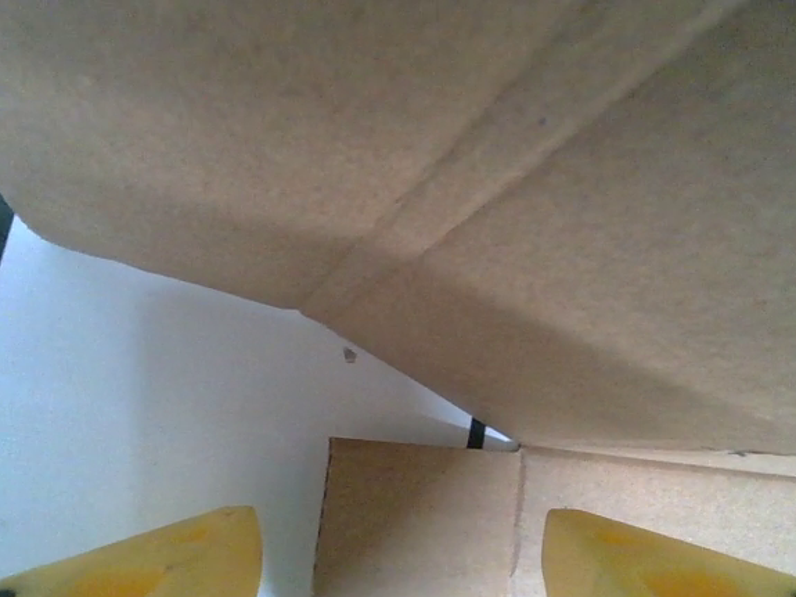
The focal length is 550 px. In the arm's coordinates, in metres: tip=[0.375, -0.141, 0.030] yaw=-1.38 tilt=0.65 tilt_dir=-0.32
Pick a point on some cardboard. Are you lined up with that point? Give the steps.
Cardboard: at (428, 539)
Where the gripper would land if lowered straight down: (367, 511)
Offset right in the image ≈ 0.014 m
Offset up in the image ≈ -0.007 m
Image right, in the arm's axes = (cos(yaw), sin(yaw)) = (cos(-1.38), sin(-1.38)) = (0.190, -0.982)
Image up, in the arm's axes = (-sin(yaw), cos(yaw)) = (0.982, 0.190)
Move = offset right × image right + offset up × image up = 0.014 × (0.190, -0.982) + (-0.007) × (0.982, 0.190) = (-0.004, -0.015) m
New position = tip + move = (0.375, -0.141) + (-0.004, -0.015) = (0.371, -0.156) m
Length of the move = √((-0.004)² + (-0.015)²) = 0.016 m
Lined up (within 0.02 m)? 0.016 < 0.02, so yes
